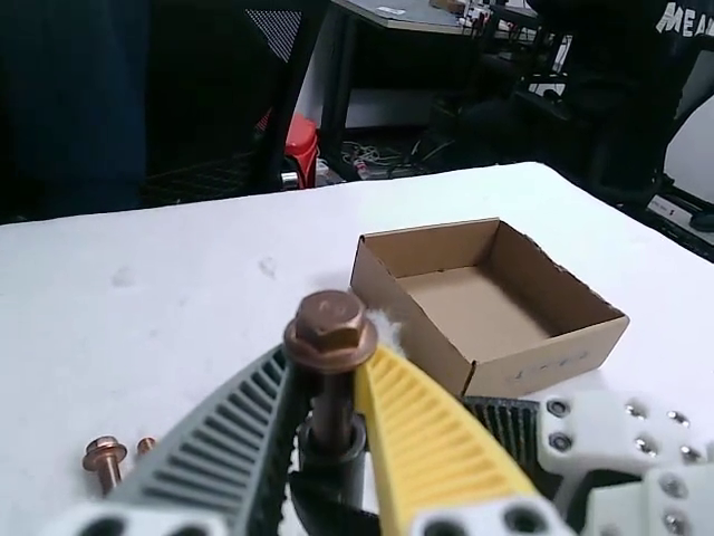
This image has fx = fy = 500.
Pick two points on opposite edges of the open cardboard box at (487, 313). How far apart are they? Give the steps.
Physical size ~ 19.1 cm
Edges: (386, 232), (568, 378)
Size in pixels = sqrt((568 - 386)**2 + (378 - 232)**2) = 233 px
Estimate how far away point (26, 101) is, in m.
0.494
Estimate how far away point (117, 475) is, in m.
0.273
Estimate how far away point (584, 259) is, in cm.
58.5
